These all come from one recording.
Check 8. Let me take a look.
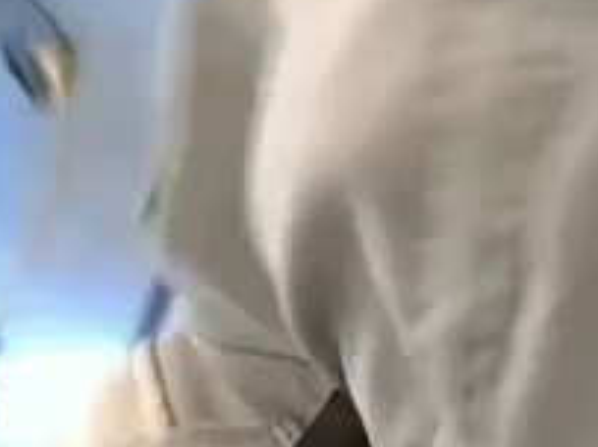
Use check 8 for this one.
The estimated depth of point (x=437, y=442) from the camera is 75 mm.
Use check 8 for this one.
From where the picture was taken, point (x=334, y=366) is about 89 mm away.
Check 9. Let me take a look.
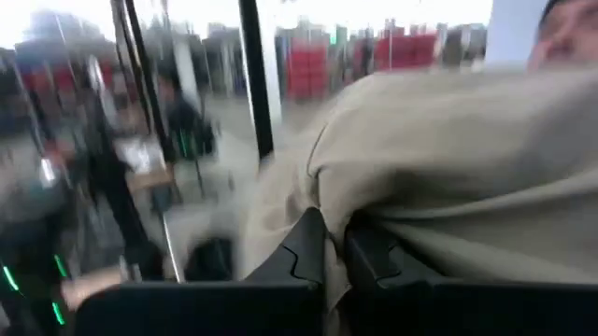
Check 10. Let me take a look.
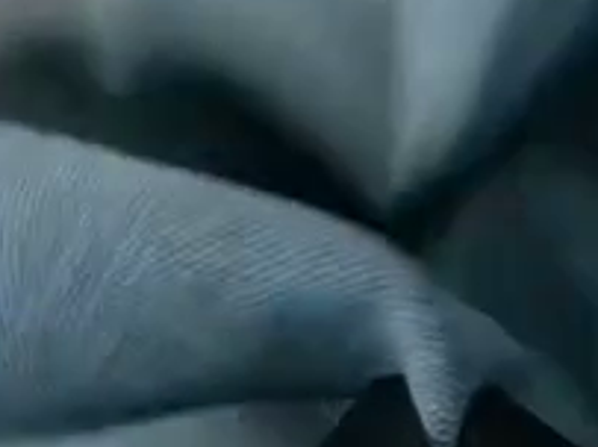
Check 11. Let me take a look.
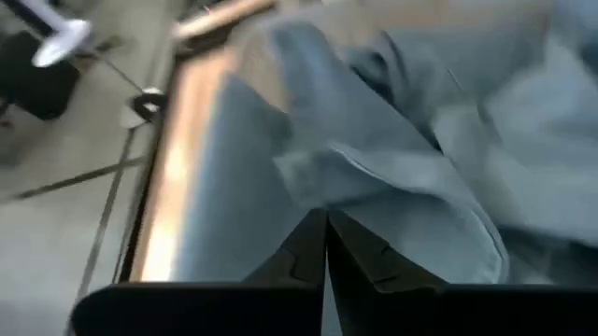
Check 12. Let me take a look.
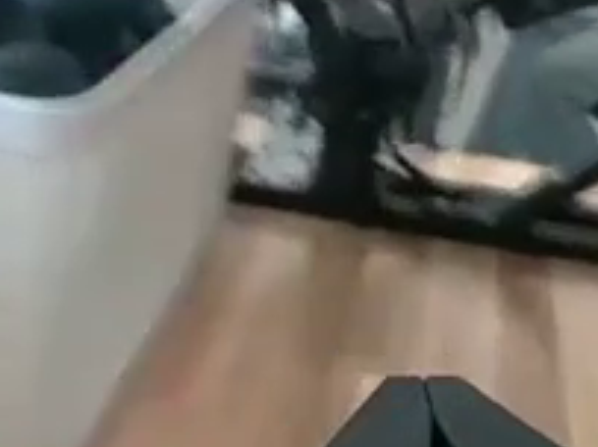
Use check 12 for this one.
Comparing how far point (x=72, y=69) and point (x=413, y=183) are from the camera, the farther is point (x=413, y=183).
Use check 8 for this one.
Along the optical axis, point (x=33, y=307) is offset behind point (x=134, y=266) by 373 mm.
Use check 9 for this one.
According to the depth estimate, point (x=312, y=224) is 89 mm from the camera.
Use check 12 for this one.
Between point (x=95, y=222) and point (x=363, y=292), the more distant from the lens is point (x=363, y=292).
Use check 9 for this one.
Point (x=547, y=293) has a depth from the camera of 35 mm.
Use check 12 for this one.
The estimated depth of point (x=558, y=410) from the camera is 610 mm.
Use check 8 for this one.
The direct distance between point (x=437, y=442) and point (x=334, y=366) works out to 16 mm.
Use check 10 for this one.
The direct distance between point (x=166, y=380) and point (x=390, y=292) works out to 29 mm.
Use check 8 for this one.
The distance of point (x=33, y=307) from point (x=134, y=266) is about 517 mm.
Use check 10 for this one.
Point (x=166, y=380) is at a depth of 114 mm.
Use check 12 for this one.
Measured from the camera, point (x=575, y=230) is 796 mm away.
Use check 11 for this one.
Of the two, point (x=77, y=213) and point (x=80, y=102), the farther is point (x=80, y=102).
